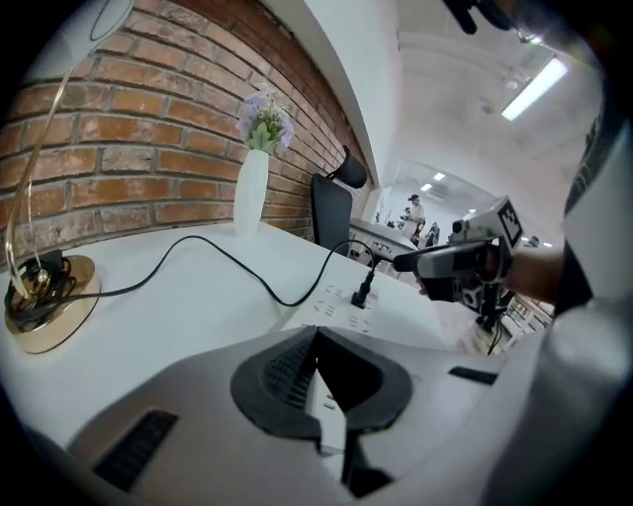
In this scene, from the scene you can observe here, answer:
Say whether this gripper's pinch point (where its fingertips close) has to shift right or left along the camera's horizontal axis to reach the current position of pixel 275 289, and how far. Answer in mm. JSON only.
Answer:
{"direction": "left", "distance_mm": 69}

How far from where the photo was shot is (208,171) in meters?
0.316

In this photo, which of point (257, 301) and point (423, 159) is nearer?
point (257, 301)

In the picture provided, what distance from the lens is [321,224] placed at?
2.380 ft

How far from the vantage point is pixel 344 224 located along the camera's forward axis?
3.227 ft

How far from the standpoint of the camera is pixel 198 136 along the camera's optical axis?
0.249 m

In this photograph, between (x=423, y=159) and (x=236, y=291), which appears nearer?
(x=236, y=291)

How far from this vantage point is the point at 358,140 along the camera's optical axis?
3.317 feet

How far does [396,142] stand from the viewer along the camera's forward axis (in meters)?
2.214

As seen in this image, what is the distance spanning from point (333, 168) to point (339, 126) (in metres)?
0.277

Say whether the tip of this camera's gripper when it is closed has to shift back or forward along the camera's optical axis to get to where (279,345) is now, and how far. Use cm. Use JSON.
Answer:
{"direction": "back", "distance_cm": 3.4}

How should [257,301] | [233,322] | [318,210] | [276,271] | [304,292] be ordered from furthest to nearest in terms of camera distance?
1. [318,210]
2. [276,271]
3. [304,292]
4. [257,301]
5. [233,322]

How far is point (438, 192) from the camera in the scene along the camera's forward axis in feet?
11.339

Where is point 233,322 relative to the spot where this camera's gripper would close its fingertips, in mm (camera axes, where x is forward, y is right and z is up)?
(31, -97, -22)

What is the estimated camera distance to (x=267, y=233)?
17.36 inches

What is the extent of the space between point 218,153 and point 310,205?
1.985 feet

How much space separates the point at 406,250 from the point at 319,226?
893 mm

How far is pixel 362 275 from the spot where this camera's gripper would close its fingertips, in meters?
0.252

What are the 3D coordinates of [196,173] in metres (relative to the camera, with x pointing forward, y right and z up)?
(0.291, -0.303, 0.202)

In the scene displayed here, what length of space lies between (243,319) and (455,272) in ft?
0.814

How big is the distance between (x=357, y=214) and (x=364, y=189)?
1.414ft

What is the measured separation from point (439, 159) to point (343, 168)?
108.85 inches

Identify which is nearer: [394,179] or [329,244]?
[329,244]

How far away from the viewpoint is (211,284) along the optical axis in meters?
0.181

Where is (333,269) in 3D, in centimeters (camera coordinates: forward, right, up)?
(33.5, 3.9, -3.7)

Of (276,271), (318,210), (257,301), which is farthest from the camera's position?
(318,210)

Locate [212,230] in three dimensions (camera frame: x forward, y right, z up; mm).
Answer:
(348, -277, 59)
